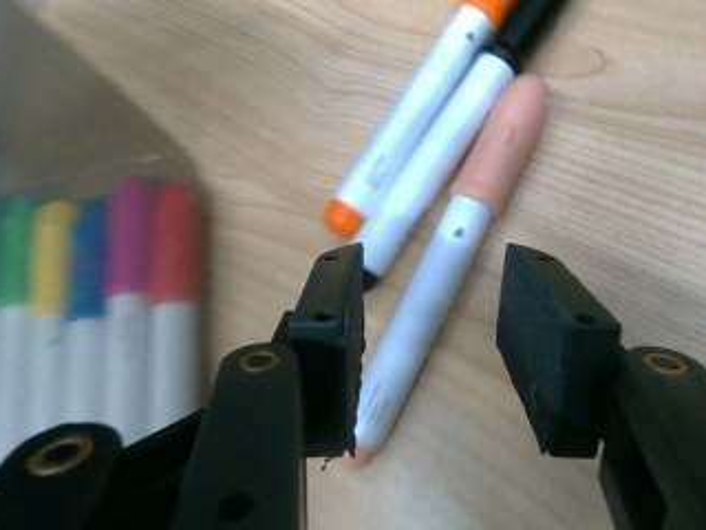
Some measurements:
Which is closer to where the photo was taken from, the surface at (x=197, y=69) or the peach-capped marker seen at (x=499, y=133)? peach-capped marker seen at (x=499, y=133)
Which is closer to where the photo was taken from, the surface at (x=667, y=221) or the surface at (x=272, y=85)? surface at (x=667, y=221)
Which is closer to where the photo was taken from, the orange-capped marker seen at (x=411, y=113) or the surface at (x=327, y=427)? surface at (x=327, y=427)
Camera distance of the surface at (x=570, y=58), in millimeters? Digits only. 161
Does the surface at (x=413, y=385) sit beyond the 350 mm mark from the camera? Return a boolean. False
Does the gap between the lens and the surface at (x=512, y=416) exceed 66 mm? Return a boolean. True
